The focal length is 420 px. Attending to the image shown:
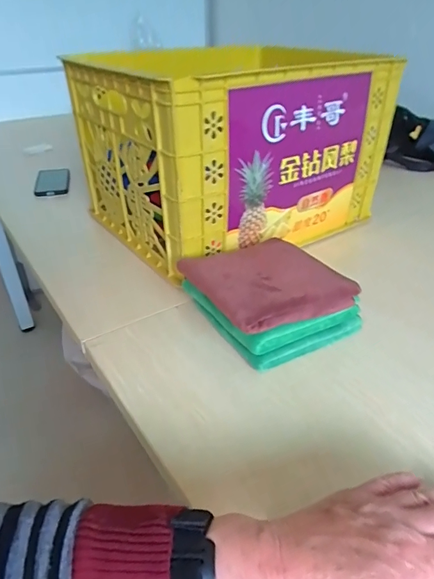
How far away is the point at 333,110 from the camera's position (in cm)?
66.1

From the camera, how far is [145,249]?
71.2 cm

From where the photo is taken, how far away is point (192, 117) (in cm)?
51.2

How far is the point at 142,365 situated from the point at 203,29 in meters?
2.46

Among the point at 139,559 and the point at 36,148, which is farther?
the point at 36,148

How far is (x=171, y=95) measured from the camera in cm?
48.4

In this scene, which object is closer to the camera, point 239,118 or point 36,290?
point 239,118

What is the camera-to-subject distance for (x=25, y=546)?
9.48 inches

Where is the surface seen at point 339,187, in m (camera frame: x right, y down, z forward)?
(0.222, -0.185, 0.753)

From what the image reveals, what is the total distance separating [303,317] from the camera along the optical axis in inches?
18.88

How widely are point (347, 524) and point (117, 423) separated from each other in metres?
1.68

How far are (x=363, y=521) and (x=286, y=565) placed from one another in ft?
0.19

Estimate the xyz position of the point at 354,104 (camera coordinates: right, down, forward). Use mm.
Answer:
(231, -309, 695)

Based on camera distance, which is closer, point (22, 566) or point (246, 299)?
point (22, 566)

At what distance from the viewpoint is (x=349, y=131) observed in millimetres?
706

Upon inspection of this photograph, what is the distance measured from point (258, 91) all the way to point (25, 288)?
1.68 m

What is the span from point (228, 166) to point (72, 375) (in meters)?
1.70

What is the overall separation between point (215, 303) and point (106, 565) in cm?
29.0

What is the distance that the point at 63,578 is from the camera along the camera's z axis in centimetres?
23.2

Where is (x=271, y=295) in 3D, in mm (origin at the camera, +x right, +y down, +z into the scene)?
(60, 7, 458)

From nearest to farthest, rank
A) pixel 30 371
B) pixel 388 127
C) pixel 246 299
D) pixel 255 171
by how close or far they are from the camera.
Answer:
pixel 246 299 → pixel 255 171 → pixel 388 127 → pixel 30 371

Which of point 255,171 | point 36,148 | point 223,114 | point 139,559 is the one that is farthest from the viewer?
point 36,148

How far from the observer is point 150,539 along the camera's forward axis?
0.24 metres
